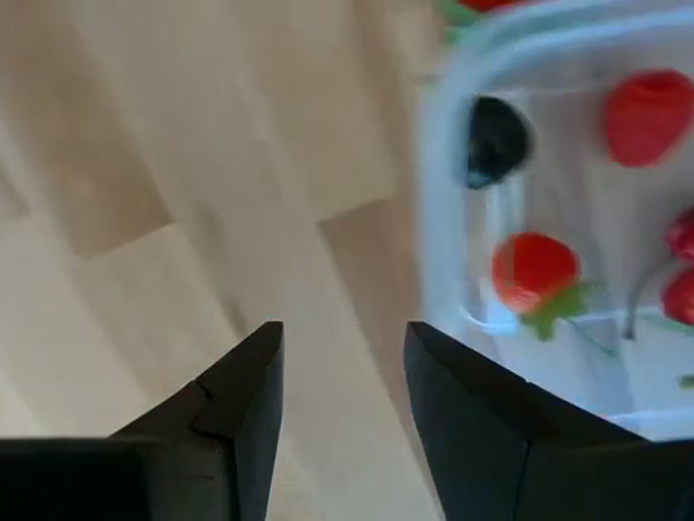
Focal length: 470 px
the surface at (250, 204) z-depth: 6.0in
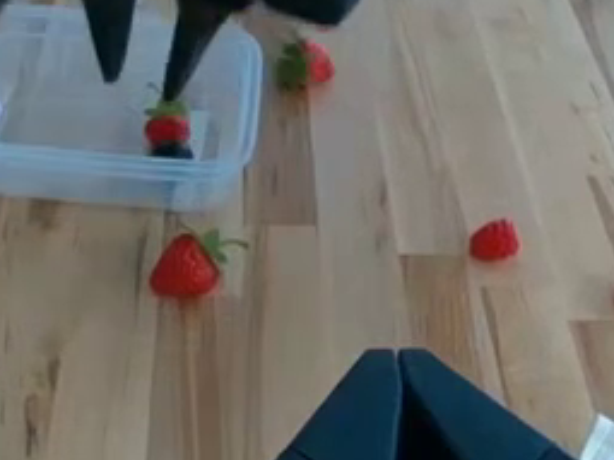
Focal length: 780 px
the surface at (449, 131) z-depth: 20.6in
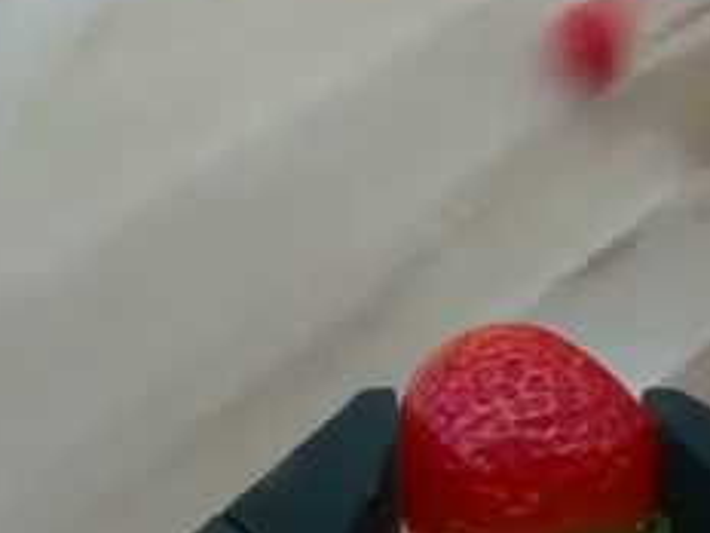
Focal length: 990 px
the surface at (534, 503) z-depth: 3.6in
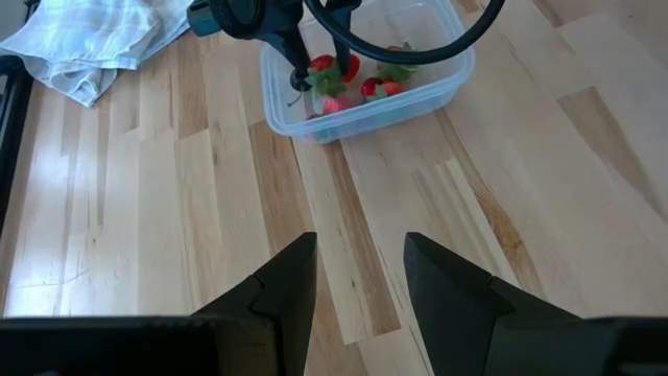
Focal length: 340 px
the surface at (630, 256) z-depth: 8.8in
